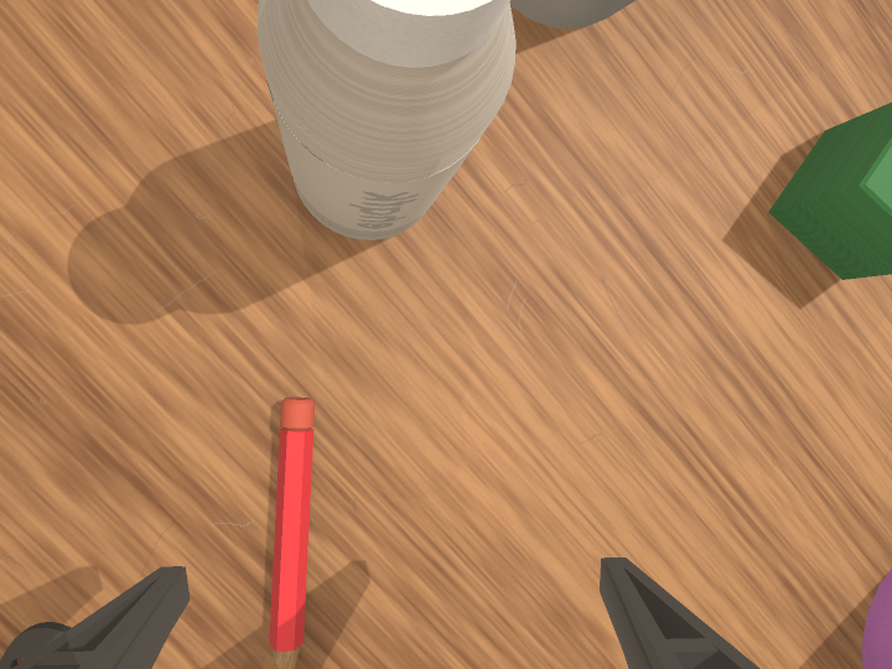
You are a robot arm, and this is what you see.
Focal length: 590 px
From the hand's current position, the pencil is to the left.
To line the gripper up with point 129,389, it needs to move 3 inches to the left.
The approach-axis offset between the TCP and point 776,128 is 5 inches.
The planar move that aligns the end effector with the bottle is 0 inches to the left and 3 inches up.
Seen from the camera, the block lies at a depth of 7 inches.
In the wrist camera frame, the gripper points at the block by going up.
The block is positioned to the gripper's right.
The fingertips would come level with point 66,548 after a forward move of 2 inches.
